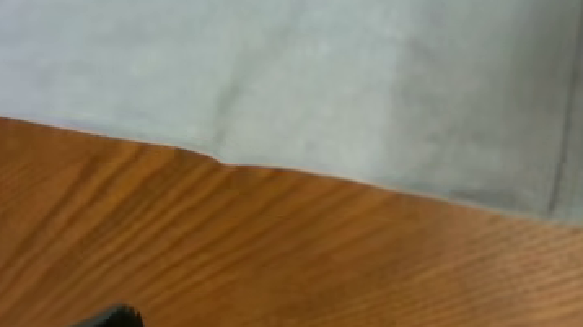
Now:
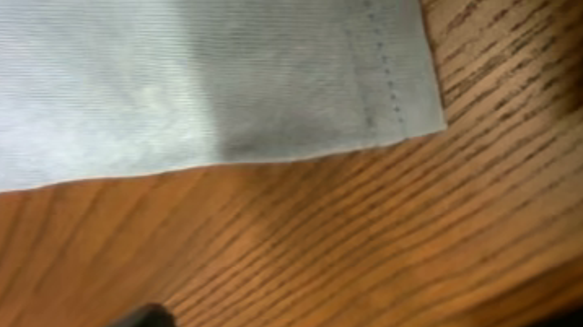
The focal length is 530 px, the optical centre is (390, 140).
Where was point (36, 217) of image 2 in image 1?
[306, 216]
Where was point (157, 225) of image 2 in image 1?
[381, 244]
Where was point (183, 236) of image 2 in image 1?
[392, 257]
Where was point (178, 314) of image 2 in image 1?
[347, 314]
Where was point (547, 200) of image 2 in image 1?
out of view
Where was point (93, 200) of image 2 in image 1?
[352, 216]
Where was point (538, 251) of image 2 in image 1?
out of view
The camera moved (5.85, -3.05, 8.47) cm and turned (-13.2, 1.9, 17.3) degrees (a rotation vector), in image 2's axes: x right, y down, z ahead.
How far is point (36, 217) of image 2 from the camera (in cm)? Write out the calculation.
Match in image 1: (306, 216)
Lens distortion: small
Corrected for the turn = (306, 216) rotated by (13.2, -1.9, -17.3) degrees = (297, 119)
Parallax in x = 297 - 36 = 261 px
Pixels from centre = 297 - 390 = -93 px
Depth = (focal length × move right - pixels from centre × move ahead) / parallax = (530 × 5.85 - (-93) × 8.47) / 261 = (3100.5 - (-787.71)) / 261 = 3888.21 / 261 = 14.9 cm
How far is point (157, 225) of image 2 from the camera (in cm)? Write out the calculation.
Match in image 1: (381, 244)
Lens distortion: small
Corrected for the turn = (381, 244) rotated by (13.2, -1.9, -17.3) degrees = (377, 123)
Parallax in x = 377 - 157 = 220 px
Pixels from centre = 377 - 390 = -13 px
Depth = (focal length × move right - pixels from centre × move ahead) / parallax = (530 × 5.85 - (-13) × 8.47) / 220 = (3100.5 - (-110.11)) / 220 = 3210.61 / 220 = 14.6 cm
